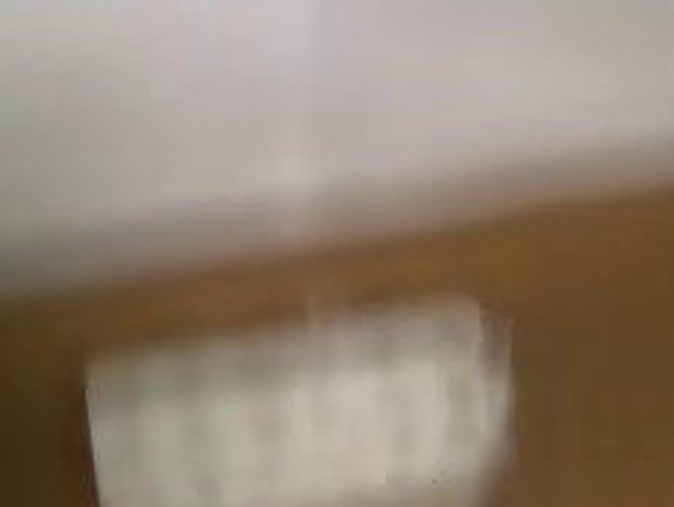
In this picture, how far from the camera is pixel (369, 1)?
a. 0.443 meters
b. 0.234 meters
a
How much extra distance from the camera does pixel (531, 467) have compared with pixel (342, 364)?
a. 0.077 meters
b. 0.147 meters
a
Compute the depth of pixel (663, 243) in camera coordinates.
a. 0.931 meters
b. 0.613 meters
b
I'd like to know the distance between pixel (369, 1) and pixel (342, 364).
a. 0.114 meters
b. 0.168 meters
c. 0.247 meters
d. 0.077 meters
b
